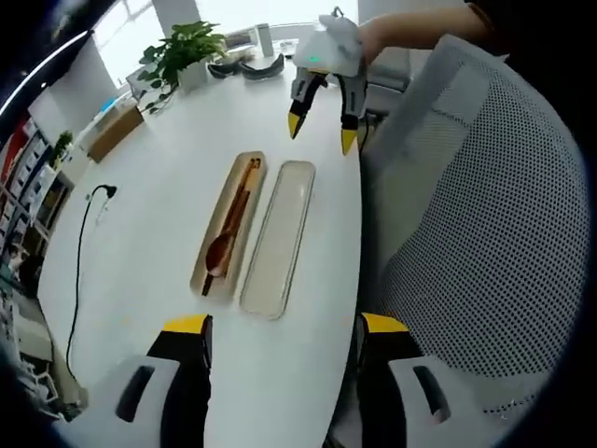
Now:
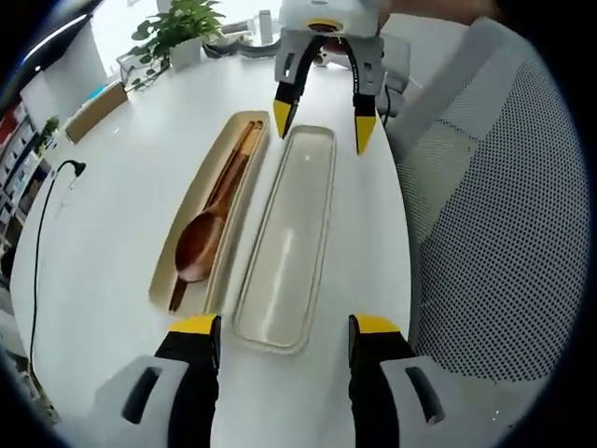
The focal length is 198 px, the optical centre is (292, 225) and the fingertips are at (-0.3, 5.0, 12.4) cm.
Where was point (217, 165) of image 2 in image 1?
[229, 198]
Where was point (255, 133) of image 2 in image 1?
[254, 171]
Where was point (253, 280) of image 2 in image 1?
[252, 275]
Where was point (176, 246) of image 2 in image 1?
[206, 255]
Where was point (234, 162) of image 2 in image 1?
[240, 197]
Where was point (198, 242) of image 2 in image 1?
[219, 252]
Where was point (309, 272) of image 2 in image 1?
[286, 269]
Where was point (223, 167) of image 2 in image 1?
[233, 200]
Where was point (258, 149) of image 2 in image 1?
[257, 183]
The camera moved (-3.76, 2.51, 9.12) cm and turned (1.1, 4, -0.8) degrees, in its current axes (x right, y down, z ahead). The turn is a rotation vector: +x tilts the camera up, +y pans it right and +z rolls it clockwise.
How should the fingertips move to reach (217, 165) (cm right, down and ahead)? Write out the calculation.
Same point in image 1: (229, 198)
Lens distortion: too large to triangulate
Estimated depth ≈ 18.8 cm
Right of the camera ≈ -7.8 cm
Down from the camera ≈ -6.2 cm
From the fingertips = (right, down, depth) − fingertips = (-7.8, -6.2, 18.8) − (-0.3, 5.0, 12.4) = (-7.5, -11.2, 6.4) cm
Would closing now pinch that exact spot? no
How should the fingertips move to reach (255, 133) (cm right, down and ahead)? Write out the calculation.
Same point in image 1: (254, 171)
Lens distortion: too large to triangulate
Estimated depth ≈ 21.0 cm
Right of the camera ≈ -4.4 cm
Down from the camera ≈ -10.8 cm
From the fingertips = (right, down, depth) − fingertips = (-4.4, -10.8, 21.0) − (-0.3, 5.0, 12.4) = (-4.1, -15.8, 8.6) cm
Would closing now pinch that exact spot? no
